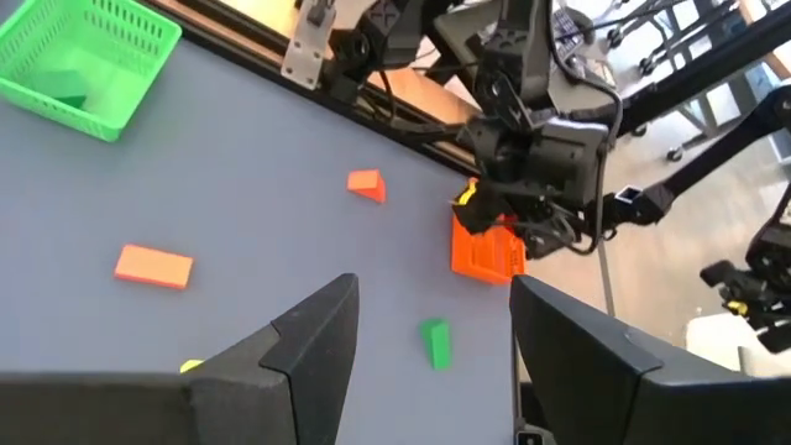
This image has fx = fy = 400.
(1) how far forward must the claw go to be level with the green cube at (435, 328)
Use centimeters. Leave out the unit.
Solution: 35.7
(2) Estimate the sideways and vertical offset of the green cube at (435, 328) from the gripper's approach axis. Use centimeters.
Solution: right 3.7, down 25.3
